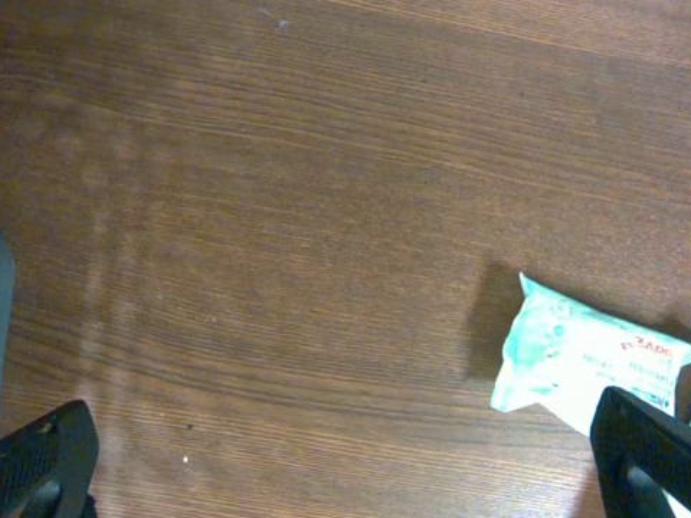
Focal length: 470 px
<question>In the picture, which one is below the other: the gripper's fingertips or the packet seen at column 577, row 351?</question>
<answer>the gripper's fingertips</answer>
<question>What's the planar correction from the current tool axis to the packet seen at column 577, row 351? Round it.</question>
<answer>right by 14 centimeters, down by 9 centimeters</answer>
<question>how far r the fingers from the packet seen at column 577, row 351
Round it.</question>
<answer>22 centimeters</answer>
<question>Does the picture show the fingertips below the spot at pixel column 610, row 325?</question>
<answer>yes</answer>
